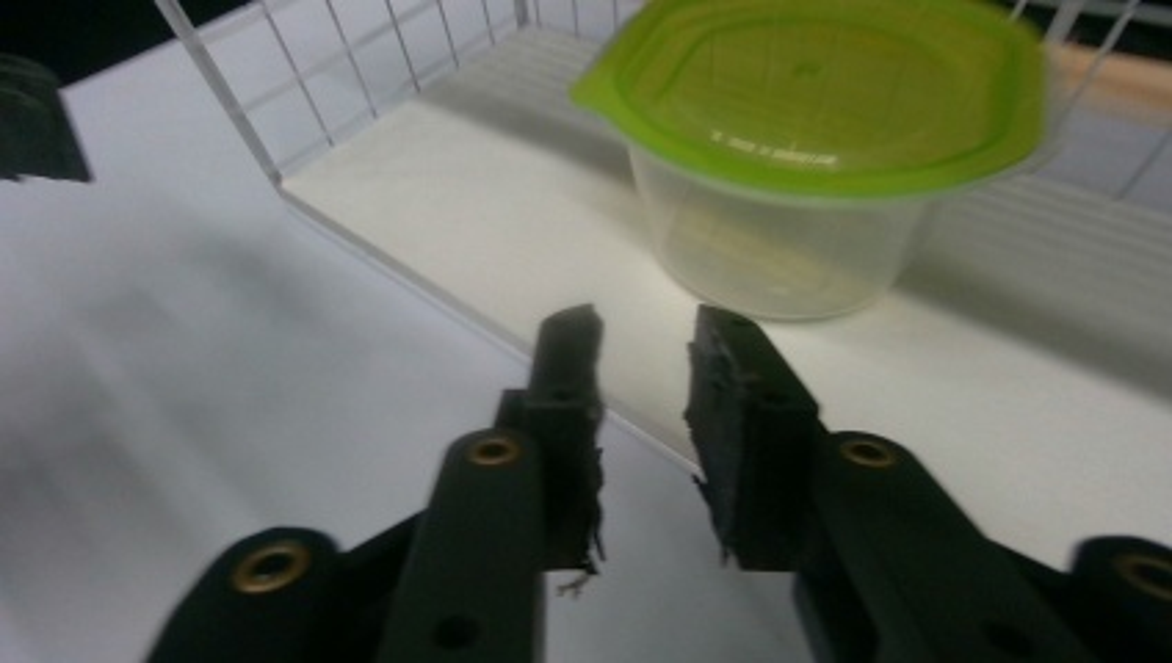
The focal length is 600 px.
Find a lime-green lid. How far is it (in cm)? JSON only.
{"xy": [722, 59], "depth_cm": 16.2}
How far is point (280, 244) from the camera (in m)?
0.243
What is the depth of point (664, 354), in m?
0.173
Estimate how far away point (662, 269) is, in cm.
19.4
